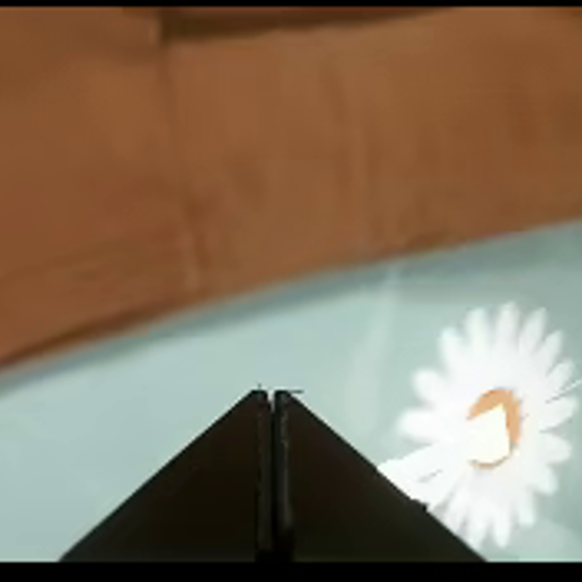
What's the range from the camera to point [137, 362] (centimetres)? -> Looks like 29 cm.
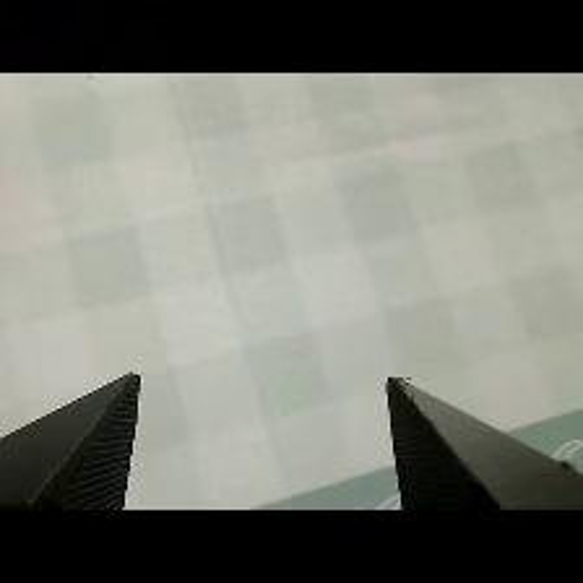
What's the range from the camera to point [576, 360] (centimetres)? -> Looks like 36 cm.
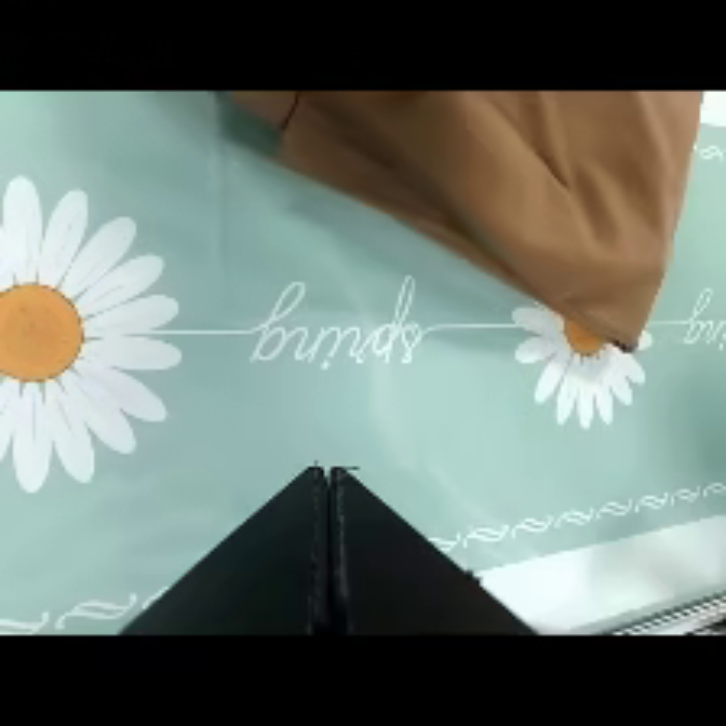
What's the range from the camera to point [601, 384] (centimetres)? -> Looks like 48 cm.
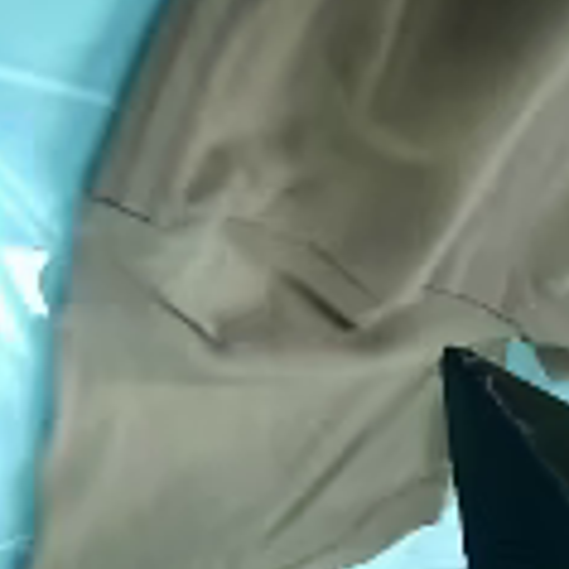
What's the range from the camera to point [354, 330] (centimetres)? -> Looks like 33 cm.
